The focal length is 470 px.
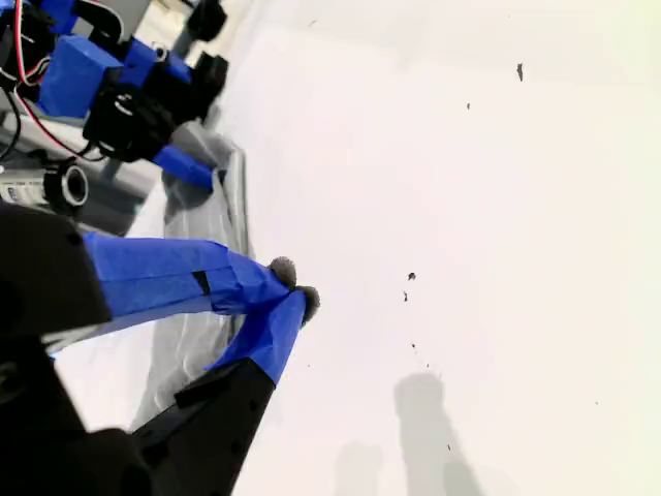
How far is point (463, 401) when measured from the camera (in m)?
0.130

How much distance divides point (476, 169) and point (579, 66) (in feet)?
0.137

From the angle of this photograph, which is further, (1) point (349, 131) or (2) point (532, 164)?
(1) point (349, 131)

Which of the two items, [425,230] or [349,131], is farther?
[349,131]

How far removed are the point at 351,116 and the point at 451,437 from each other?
0.167m

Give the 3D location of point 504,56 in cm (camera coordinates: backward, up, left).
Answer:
(-16.8, 6.8, -6.1)

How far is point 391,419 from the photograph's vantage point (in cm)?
14.8

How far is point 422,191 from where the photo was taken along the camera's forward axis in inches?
6.94

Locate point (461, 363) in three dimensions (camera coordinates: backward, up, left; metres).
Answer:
(-0.135, -0.034, -0.037)

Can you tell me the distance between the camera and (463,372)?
13.4cm

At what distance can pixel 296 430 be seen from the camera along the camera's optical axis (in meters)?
0.184

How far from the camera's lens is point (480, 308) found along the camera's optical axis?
0.137m

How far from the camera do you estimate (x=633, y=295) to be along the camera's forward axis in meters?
0.107

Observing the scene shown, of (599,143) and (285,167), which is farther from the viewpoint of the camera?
(285,167)

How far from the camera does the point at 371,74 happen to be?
0.792 feet

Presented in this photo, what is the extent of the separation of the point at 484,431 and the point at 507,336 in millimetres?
25

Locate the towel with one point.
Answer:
(229,212)
